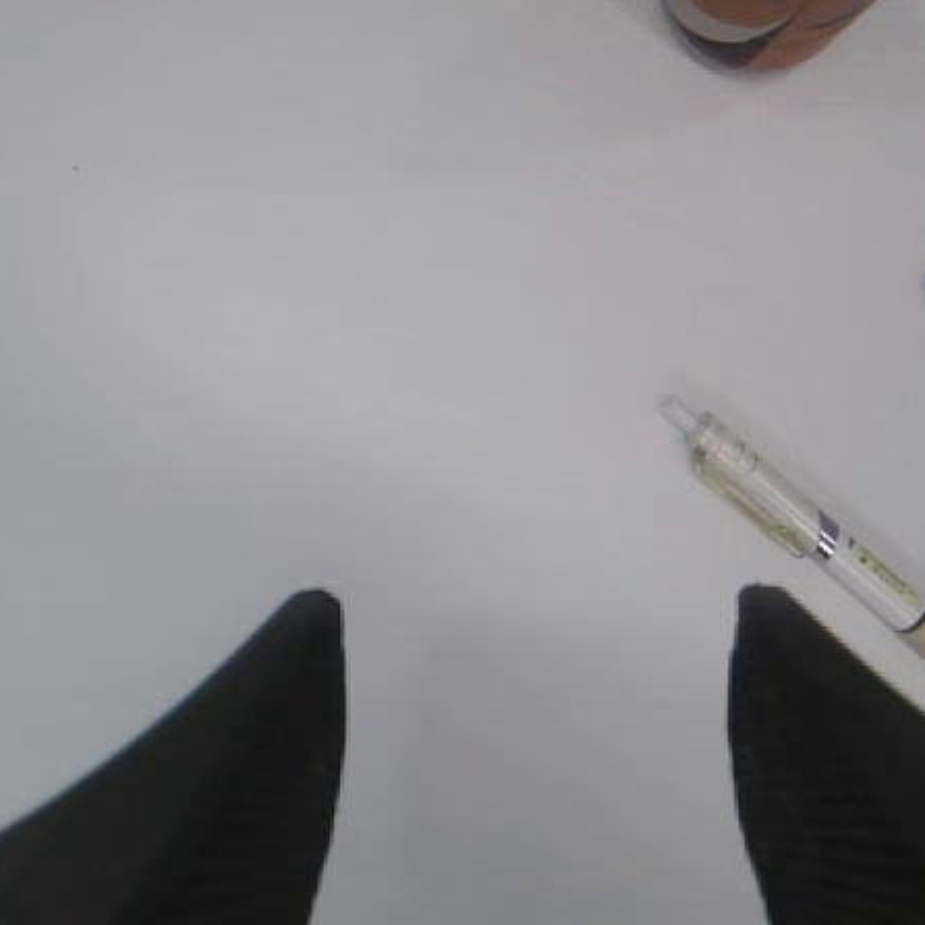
Query: What forward advance puts the fingertips level with the pen at pixel 724,463 (centimetres)?
Result: 15.8 cm.
Query: Operator question: is the pen at pixel 724,463 on the right of the gripper? Reply YES or NO.
Result: YES.
